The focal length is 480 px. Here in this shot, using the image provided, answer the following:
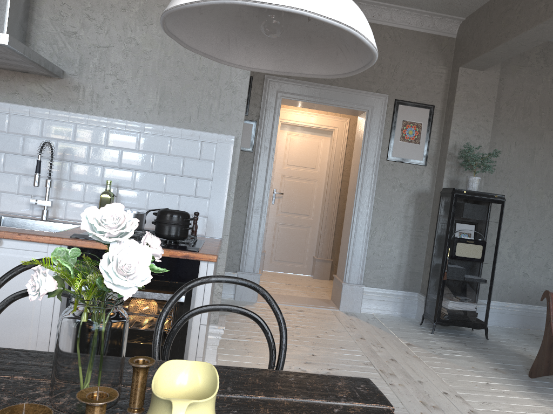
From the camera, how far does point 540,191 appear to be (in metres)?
5.49

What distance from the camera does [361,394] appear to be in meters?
1.19

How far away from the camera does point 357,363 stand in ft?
11.8

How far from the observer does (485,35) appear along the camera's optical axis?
4613 mm

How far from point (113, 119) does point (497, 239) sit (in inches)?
147

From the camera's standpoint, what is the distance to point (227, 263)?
5.08 meters

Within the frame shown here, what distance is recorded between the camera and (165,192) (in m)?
3.01

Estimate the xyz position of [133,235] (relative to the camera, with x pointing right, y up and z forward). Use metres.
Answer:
(-0.83, -0.15, 2.42)

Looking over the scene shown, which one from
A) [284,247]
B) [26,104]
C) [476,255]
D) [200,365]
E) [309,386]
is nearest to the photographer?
[200,365]

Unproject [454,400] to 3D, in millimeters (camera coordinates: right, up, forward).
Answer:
(1028, -1261, 3115)

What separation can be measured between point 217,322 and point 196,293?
83 cm

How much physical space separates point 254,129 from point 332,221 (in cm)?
244

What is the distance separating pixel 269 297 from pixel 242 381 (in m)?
0.37

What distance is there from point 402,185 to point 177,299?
416 centimetres

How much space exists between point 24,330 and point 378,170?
3.81 meters

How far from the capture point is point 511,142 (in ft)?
17.8

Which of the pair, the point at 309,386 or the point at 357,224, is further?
the point at 357,224

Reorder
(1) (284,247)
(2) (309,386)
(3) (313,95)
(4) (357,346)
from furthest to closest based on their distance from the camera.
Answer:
1. (1) (284,247)
2. (3) (313,95)
3. (4) (357,346)
4. (2) (309,386)

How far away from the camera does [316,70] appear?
39.4 inches

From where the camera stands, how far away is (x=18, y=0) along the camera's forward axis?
2722 millimetres

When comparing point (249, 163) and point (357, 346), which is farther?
point (249, 163)

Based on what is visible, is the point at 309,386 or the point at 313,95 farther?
the point at 313,95

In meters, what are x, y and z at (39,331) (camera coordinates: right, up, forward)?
(-1.23, -0.59, 2.27)
